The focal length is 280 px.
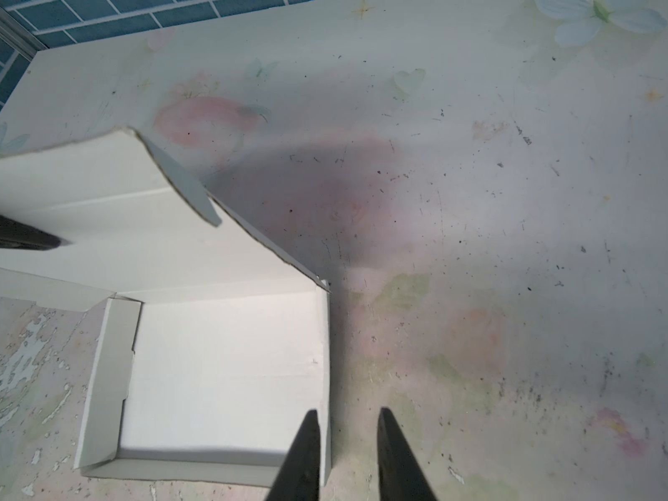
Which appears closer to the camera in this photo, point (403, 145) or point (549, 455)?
point (549, 455)

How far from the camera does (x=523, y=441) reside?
7.03 inches

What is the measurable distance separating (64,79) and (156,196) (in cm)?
61.9

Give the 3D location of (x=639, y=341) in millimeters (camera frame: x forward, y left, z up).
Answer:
(180, -207, -57)

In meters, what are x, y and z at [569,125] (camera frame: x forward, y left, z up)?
(0.247, -0.209, 0.103)

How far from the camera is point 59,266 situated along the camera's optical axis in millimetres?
195

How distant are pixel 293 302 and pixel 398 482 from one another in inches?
7.84

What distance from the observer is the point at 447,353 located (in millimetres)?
209

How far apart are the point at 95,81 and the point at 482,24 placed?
580 millimetres

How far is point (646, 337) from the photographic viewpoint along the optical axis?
0.591 ft

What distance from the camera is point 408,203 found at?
0.262 meters

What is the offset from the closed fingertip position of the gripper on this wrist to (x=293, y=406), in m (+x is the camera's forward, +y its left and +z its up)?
(0.133, 0.035, -0.064)

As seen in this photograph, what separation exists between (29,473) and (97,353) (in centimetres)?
13.8

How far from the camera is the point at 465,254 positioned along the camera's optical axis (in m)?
0.232

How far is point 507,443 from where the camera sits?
0.181m

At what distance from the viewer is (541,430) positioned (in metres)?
0.178

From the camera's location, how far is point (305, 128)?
0.329m

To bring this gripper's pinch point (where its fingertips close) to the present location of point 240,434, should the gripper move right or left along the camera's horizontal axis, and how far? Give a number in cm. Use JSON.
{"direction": "left", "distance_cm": 7.9}

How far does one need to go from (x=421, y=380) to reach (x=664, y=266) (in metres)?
0.189

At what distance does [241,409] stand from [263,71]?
0.377 m

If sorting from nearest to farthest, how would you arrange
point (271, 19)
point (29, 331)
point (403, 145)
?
point (403, 145)
point (29, 331)
point (271, 19)

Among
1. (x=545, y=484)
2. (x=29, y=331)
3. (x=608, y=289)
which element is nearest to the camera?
(x=545, y=484)

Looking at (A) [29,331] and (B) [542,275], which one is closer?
(B) [542,275]

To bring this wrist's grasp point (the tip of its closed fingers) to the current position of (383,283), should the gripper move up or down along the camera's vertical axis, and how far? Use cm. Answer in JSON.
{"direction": "up", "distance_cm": 2.7}

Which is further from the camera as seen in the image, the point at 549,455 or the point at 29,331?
the point at 29,331

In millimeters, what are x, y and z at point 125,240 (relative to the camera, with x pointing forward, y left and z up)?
(157, 112, 5)

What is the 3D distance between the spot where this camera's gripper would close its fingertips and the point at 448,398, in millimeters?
141
